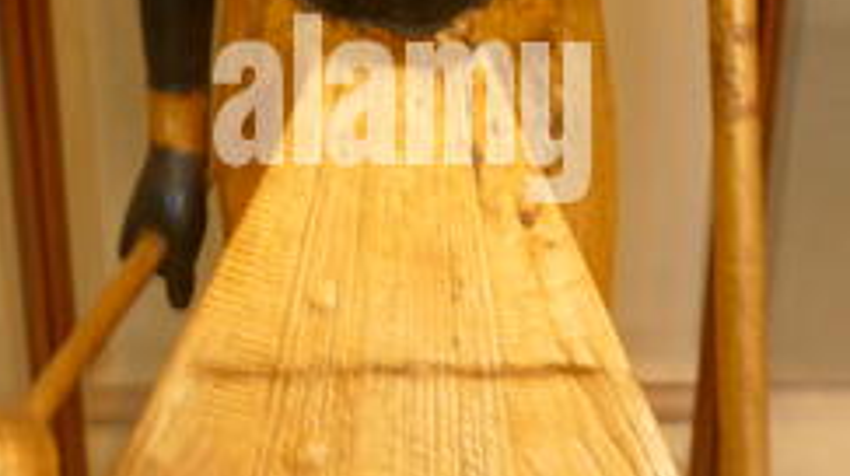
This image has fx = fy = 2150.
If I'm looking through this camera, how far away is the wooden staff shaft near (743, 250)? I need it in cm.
160.5cm
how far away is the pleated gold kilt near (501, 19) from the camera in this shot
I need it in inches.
83.9in
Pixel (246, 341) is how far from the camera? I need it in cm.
195.2cm
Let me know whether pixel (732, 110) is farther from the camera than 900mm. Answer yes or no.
yes
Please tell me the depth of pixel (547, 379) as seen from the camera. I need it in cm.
191.0cm
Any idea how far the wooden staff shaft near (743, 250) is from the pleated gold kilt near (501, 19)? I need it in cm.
58.5cm
